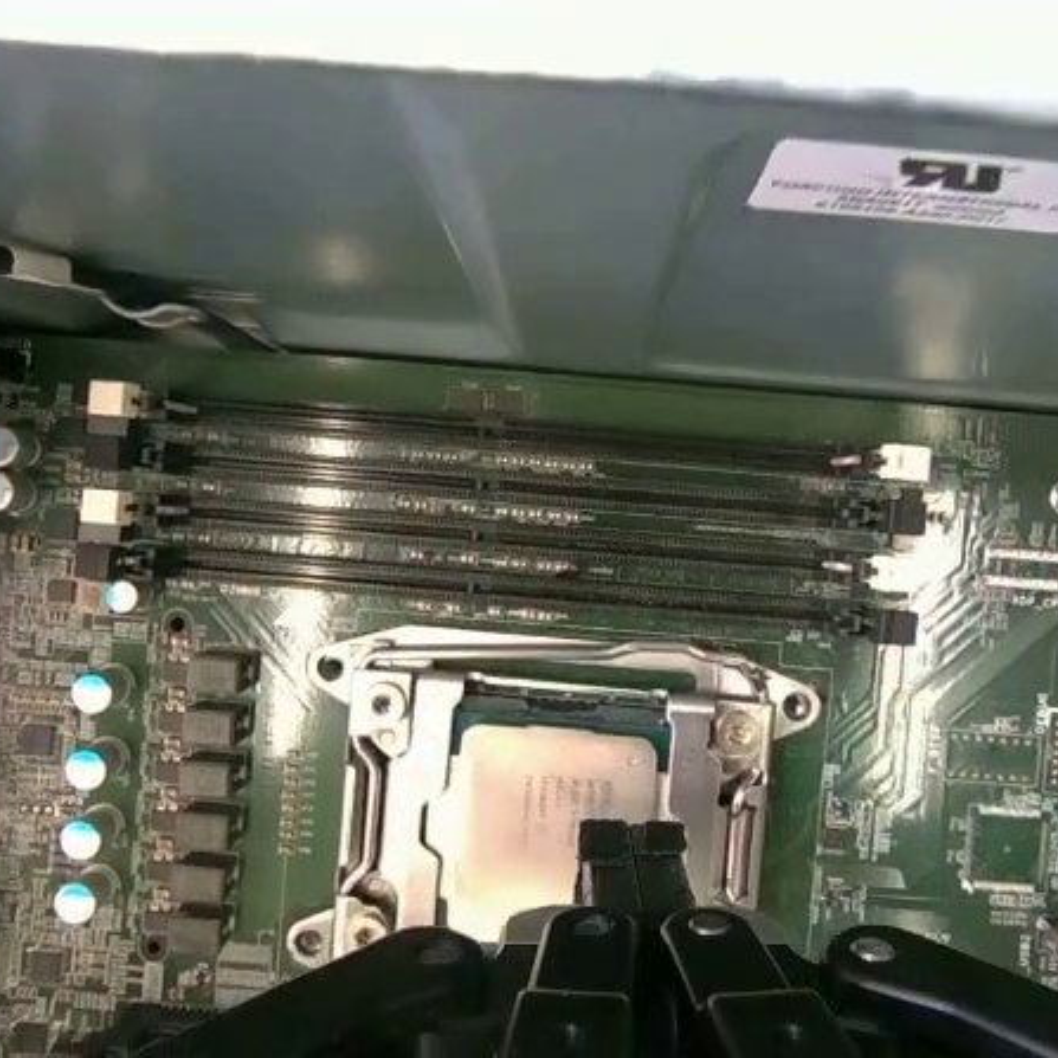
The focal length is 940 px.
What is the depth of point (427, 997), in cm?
9.9
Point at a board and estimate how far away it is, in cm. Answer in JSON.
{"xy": [1002, 772], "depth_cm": 18.9}
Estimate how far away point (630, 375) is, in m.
0.19
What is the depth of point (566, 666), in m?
0.19
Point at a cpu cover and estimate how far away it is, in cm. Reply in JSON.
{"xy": [557, 675], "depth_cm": 18.7}
